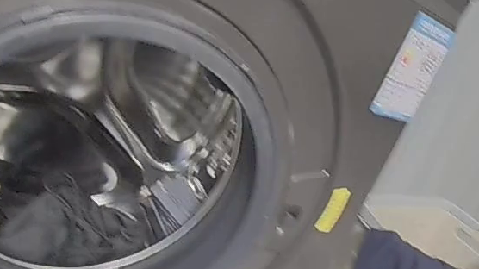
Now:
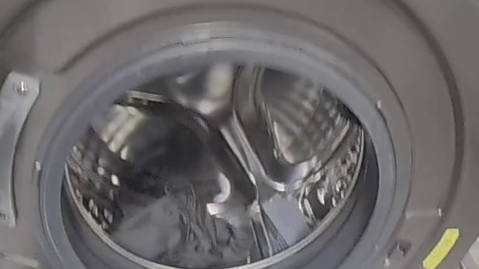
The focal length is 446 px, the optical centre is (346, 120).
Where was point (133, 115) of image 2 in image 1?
[6, 111]
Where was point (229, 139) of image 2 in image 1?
[107, 124]
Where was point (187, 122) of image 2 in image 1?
[62, 112]
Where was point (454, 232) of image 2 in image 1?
[343, 191]
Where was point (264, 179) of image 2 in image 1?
[150, 161]
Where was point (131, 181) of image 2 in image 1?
[12, 182]
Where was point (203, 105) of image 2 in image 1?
[74, 91]
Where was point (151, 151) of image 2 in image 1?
[28, 147]
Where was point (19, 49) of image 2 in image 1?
out of view
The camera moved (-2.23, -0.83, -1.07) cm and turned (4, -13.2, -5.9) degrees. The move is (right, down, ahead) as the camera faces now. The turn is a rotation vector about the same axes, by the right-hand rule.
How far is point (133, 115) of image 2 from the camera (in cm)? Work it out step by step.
Match in image 1: (6, 111)
Lens distortion: too large to triangulate
Depth by eye ≈ 61.5 cm
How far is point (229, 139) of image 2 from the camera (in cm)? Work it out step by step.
Match in image 1: (107, 124)
Lens distortion: too large to triangulate
Depth by eye ≈ 67.9 cm
